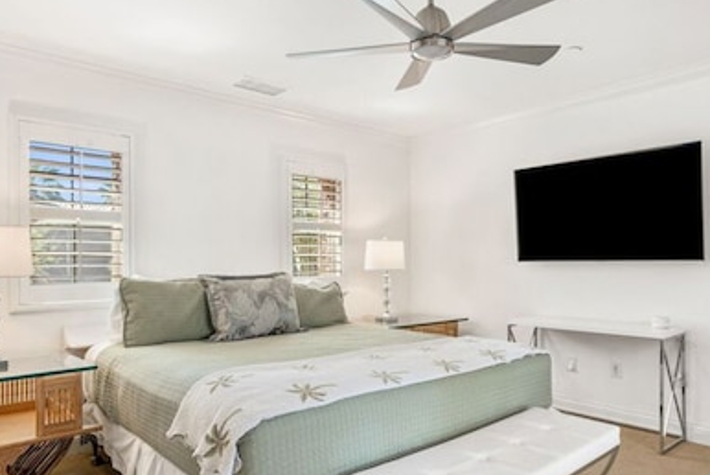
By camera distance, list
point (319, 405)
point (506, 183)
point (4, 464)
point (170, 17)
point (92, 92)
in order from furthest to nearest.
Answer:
point (506, 183), point (92, 92), point (170, 17), point (4, 464), point (319, 405)

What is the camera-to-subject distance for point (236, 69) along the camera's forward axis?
3578 millimetres

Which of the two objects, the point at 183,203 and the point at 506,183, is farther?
the point at 506,183

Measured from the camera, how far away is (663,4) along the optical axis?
8.90 ft

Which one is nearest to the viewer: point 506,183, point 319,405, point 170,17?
point 319,405

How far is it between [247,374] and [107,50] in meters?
2.27

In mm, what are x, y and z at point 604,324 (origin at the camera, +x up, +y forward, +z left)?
(-610, 3731, -1724)

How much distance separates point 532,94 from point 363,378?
2897 mm

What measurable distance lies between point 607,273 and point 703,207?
78cm

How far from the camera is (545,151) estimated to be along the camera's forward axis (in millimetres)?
4385

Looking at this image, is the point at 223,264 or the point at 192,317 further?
the point at 223,264

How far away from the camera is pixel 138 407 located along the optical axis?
2447 millimetres

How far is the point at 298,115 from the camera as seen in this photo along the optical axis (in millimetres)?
4552

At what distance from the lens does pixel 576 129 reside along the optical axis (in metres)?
4.19

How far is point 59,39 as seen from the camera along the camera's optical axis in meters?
3.11

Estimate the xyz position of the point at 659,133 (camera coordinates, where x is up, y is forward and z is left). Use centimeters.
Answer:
(70, 375, -208)

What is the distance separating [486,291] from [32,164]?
3.53 meters

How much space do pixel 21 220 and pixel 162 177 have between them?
3.00 ft

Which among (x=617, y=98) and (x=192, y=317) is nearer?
(x=192, y=317)

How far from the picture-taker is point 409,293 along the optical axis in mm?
5404

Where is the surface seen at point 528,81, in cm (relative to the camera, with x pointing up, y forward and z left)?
(107, 385, -121)

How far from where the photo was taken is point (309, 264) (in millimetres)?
4614

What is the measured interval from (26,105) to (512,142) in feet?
11.6
